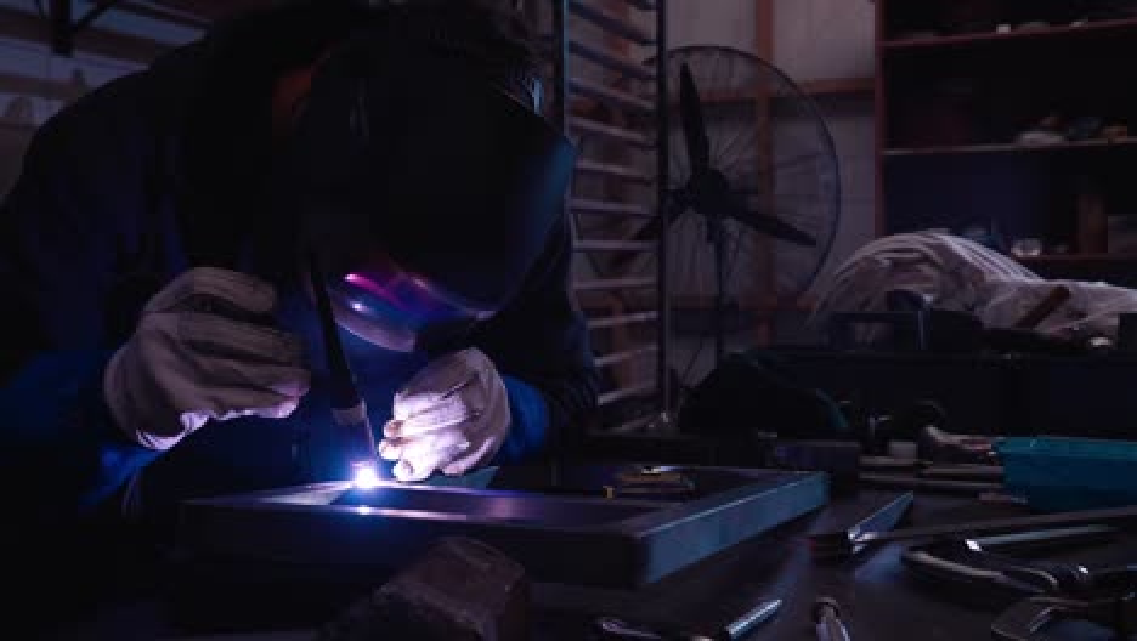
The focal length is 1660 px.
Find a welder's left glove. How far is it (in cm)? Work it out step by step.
Location: (448, 418)
Edges: (394, 474), (496, 370)
Apparent span = sqrt((496 - 394)^2 + (474 - 370)^2) = 146 px
Real span ≈ 12.4 cm
Distance from the camera = focal length * real span / apparent span = 1660 * 12.4 / 146 = 141.0 cm
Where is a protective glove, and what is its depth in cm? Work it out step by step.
Location: (205, 360)
Edges: (108, 404), (295, 336)
Apparent span = sqrt((295 - 108)^2 + (404 - 336)^2) = 199 px
Real span ≈ 14.7 cm
Distance from the camera = focal length * real span / apparent span = 1660 * 14.7 / 199 = 122.6 cm
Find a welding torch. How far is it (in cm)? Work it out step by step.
Location: (343, 389)
Edges: (309, 251), (368, 484)
Apparent span = sqrt((368 - 309)^2 + (484 - 251)^2) = 240 px
Real span ≈ 17.0 cm
Distance from the camera = focal length * real span / apparent span = 1660 * 17.0 / 240 = 117.6 cm
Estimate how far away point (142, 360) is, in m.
1.23
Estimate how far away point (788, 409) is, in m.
1.40
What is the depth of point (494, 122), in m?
1.08
